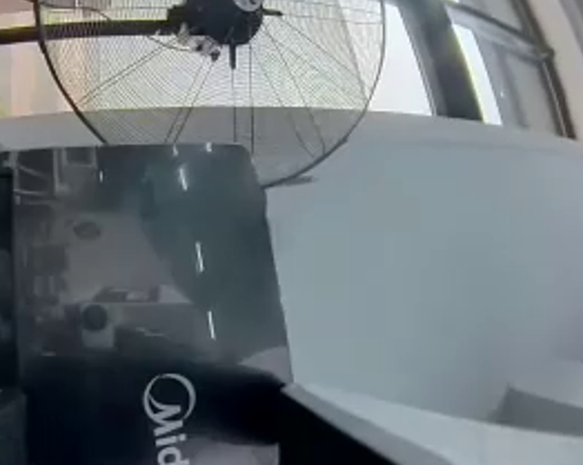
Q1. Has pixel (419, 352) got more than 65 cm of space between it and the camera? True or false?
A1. true

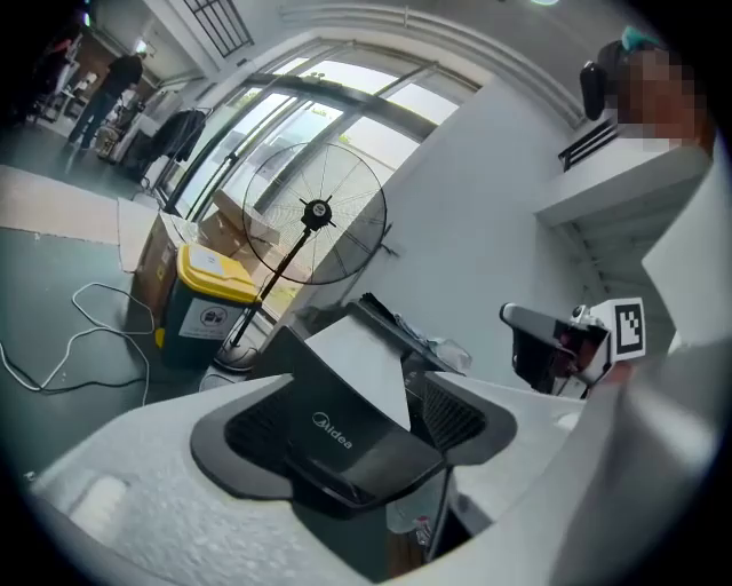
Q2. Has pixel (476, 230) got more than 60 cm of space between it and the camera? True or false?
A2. true

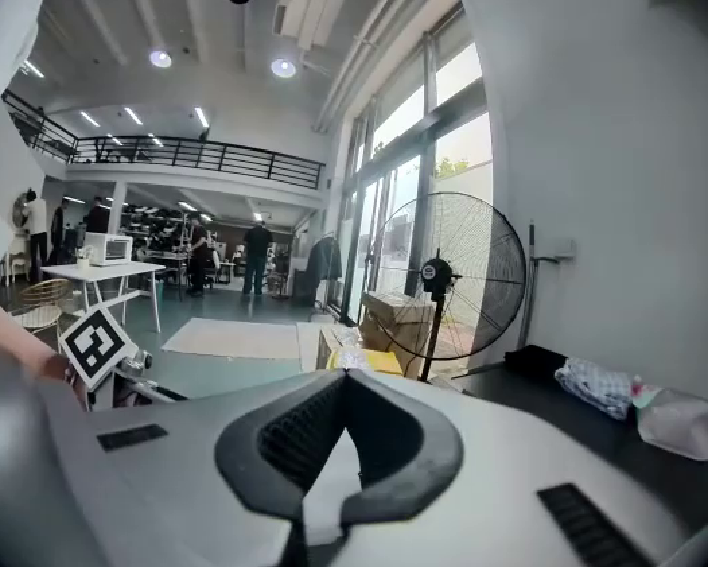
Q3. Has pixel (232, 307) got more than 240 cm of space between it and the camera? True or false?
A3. true

